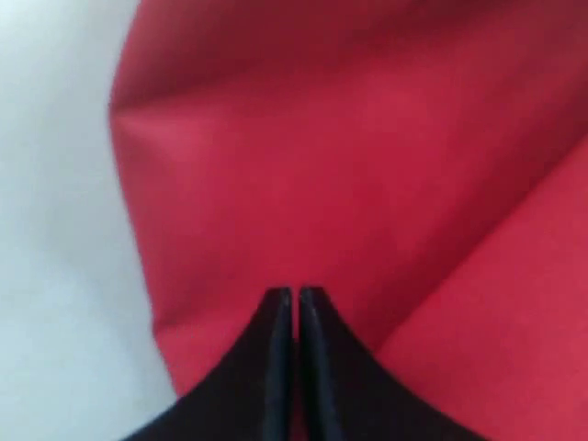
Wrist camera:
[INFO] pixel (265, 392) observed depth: 2.8 inches
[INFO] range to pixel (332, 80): 6.2 inches
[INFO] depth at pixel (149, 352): 5.8 inches
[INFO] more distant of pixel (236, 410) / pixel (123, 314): pixel (123, 314)
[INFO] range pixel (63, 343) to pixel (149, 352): 1.2 inches
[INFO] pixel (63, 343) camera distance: 6.0 inches
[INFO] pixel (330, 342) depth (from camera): 3.4 inches
